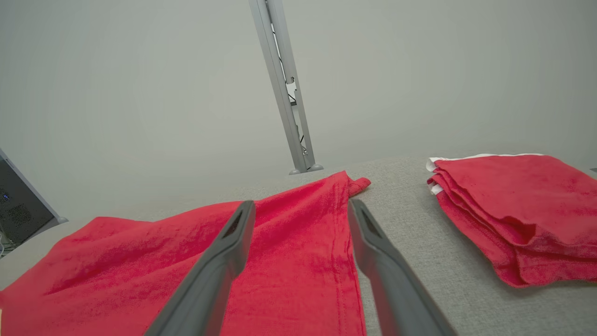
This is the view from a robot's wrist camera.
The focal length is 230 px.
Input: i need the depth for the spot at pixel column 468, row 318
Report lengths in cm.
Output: 15.2cm
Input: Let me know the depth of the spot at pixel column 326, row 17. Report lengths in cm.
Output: 53.7cm
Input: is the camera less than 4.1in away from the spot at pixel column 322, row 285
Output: no
